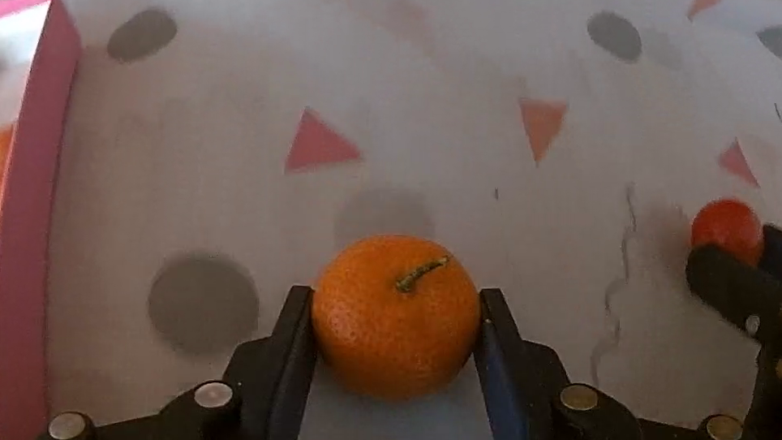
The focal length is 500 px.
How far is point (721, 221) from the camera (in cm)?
13.5
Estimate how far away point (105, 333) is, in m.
0.11
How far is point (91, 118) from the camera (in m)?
0.15
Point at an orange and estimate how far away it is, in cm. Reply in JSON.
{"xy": [395, 308], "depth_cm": 9.3}
